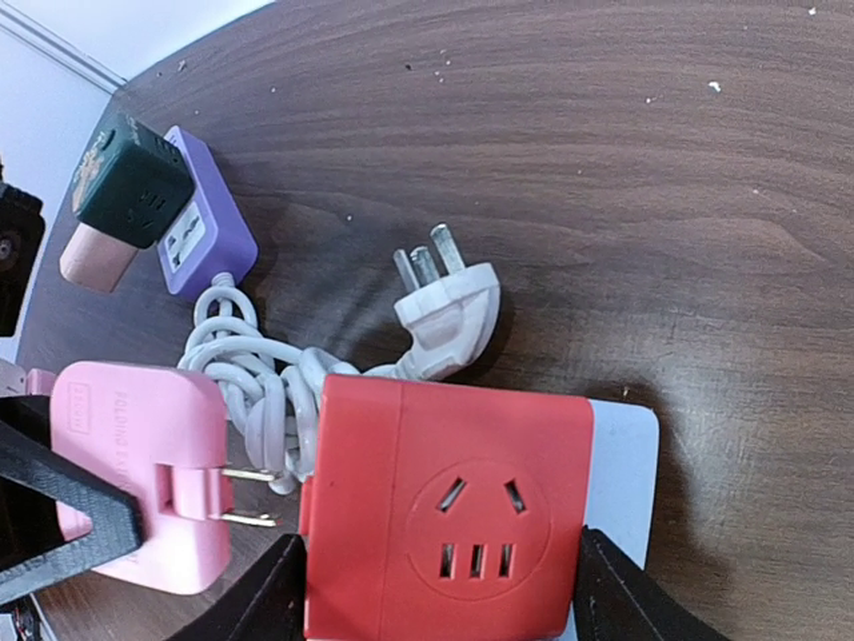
> From fingertips to the red cube socket, what's the distance? Round it.
Around 2 cm.
